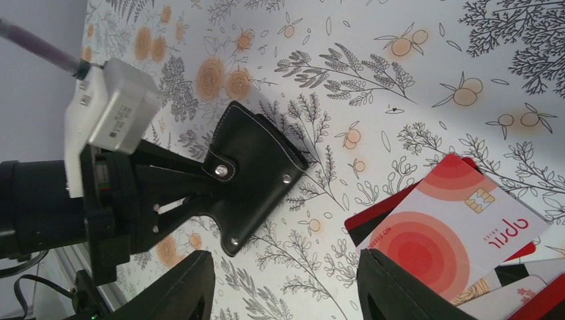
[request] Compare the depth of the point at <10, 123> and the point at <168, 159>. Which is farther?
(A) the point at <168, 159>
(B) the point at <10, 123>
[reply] B
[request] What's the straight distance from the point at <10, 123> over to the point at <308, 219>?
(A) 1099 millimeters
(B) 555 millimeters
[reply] B
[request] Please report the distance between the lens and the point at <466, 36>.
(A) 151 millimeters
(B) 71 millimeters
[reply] A
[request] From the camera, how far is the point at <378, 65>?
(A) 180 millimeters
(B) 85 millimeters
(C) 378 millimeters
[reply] A
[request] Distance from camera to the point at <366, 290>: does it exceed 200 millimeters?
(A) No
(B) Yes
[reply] A
